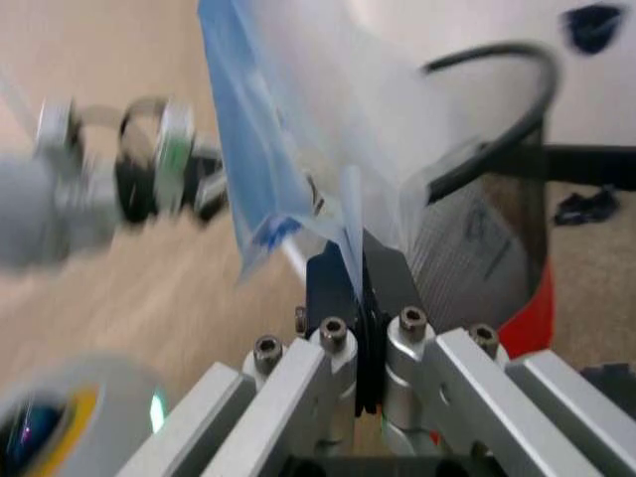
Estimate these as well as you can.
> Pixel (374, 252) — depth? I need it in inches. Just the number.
4.8
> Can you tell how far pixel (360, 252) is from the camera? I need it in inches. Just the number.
4.6
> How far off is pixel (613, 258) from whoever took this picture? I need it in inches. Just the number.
16.1
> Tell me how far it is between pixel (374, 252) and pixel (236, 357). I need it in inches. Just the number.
20.1
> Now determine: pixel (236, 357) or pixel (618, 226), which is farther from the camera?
pixel (236, 357)
